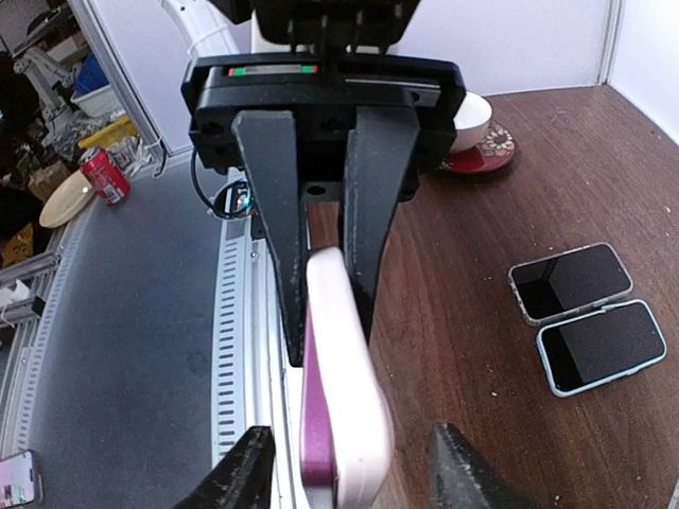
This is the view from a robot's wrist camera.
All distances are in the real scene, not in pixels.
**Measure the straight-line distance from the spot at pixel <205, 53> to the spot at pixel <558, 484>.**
0.573 m

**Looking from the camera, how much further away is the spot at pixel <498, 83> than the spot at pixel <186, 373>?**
0.287 m

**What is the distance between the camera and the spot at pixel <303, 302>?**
0.103 m

